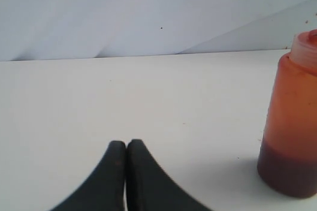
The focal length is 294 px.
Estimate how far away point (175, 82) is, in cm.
58.0
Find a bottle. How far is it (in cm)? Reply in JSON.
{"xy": [291, 138], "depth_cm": 29.7}
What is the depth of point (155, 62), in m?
0.667
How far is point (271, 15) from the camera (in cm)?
66.7
